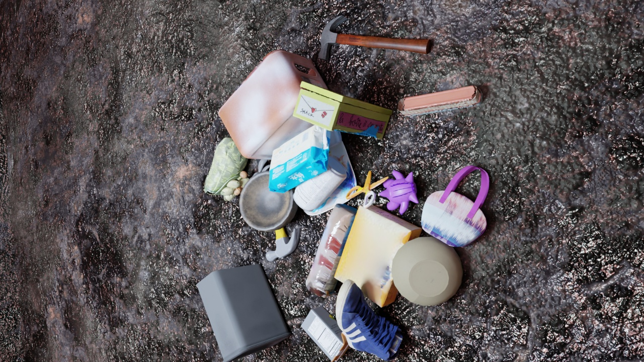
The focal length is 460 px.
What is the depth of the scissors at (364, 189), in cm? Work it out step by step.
Edges: (385, 177), (366, 208)
True span parallel to the image plane ≈ 8.5 cm
Span in the image = √((385 - 366)² + (208 - 177)²) = 36 px
Distance = focal length × true span / span in the image = 460 × 8.5 / 36 = 108.6 cm
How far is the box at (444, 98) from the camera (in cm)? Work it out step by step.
Edges: (398, 109), (481, 94)
True span parallel to the image plane ≈ 18.4 cm
Span in the image = √((481 - 398)² + (109 - 94)²) = 84 px
Distance = focal length × true span / span in the image = 460 × 18.4 / 84 = 100.8 cm
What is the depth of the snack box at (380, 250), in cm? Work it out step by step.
Edges: (396, 216), (365, 296)
True span parallel to the image plane ≈ 20.1 cm
Span in the image = √((396 - 365)² + (296 - 216)²) = 86 px
Distance = focal length × true span / span in the image = 460 × 20.1 / 86 = 107.5 cm
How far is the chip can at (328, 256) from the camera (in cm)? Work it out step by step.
Edges: (348, 205), (316, 295)
True span parallel to the image plane ≈ 23.6 cm
Span in the image = √((348 - 316)² + (295 - 205)²) = 96 px
Distance = focal length × true span / span in the image = 460 × 23.6 / 96 = 113.1 cm
